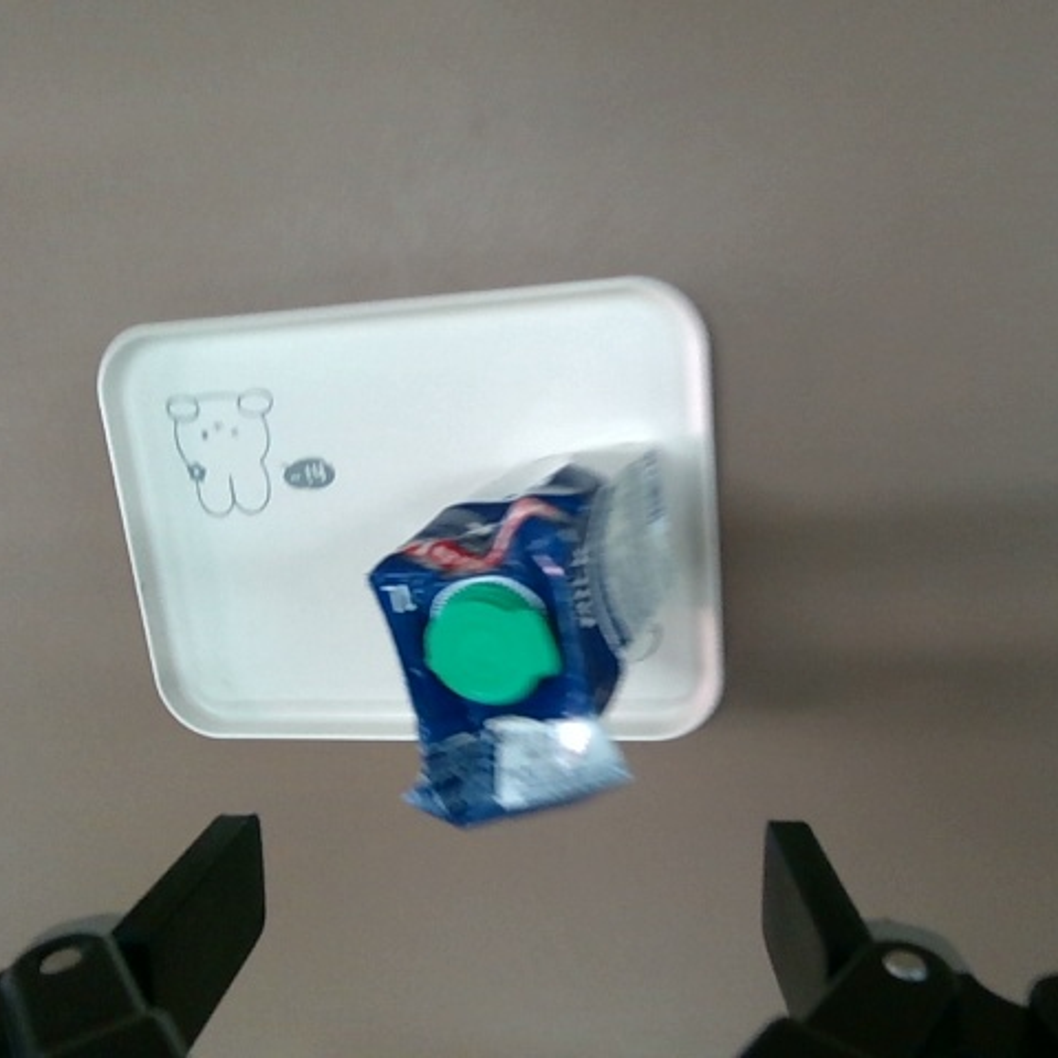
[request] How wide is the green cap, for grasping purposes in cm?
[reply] around 3.7 cm
